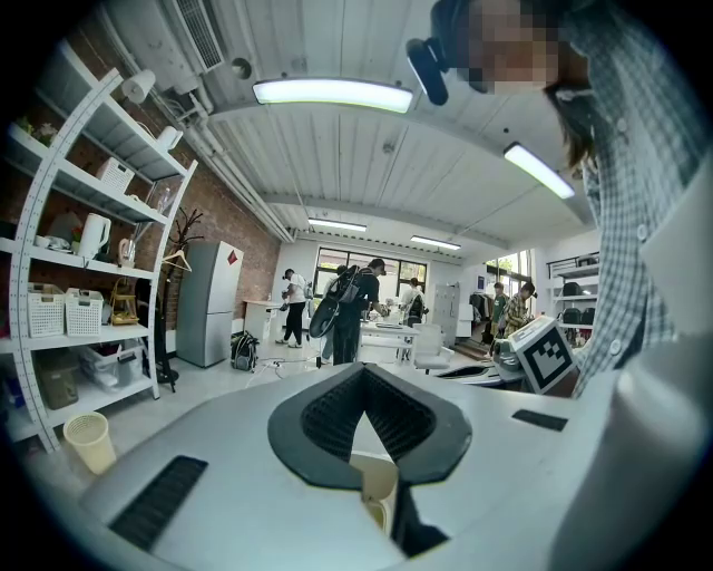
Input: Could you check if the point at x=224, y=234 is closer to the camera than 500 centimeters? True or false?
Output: true
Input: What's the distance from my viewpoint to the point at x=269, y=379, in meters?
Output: around 1.674 meters
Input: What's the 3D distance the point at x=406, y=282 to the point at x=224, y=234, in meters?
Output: around 4.354 meters
